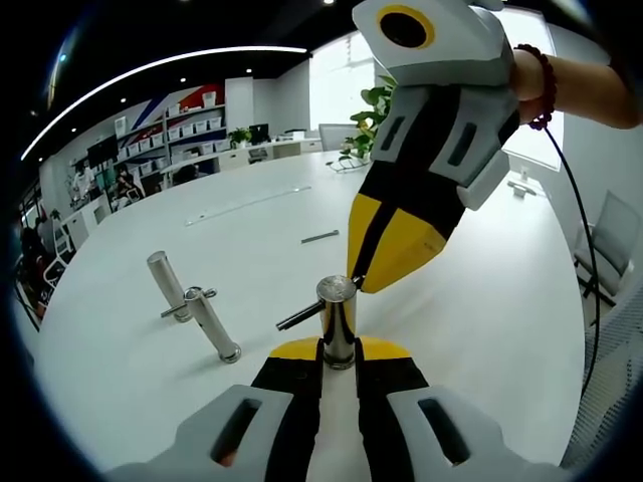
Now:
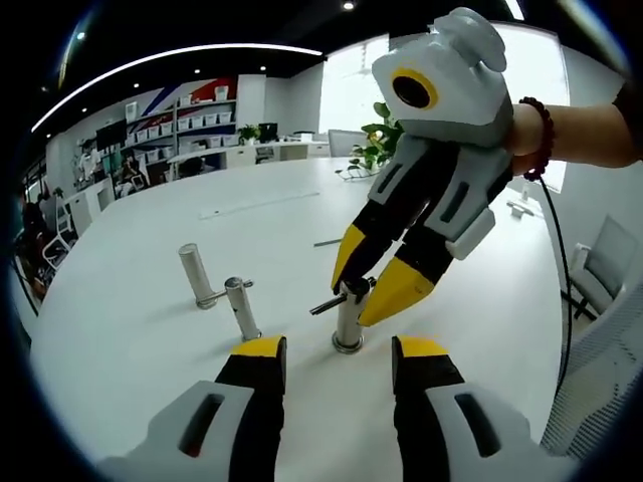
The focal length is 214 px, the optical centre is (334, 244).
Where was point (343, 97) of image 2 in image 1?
[331, 92]
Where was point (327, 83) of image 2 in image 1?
[314, 80]
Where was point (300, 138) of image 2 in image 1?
[292, 136]
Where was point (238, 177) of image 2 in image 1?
[230, 178]
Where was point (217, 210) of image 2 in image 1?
[203, 214]
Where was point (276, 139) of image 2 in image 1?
[268, 139]
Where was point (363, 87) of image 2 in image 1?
[350, 80]
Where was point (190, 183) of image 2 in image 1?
[182, 189]
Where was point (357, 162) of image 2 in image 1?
[348, 152]
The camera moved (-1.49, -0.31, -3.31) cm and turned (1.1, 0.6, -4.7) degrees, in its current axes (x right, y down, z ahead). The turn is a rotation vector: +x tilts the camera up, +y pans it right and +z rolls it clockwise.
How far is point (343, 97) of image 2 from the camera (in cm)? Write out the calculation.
Match in image 1: (331, 92)
Lens distortion: too large to triangulate
Estimated depth: about 328.3 cm
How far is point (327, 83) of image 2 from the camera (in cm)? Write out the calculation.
Match in image 1: (314, 80)
Lens distortion: too large to triangulate
Estimated depth: about 350.5 cm
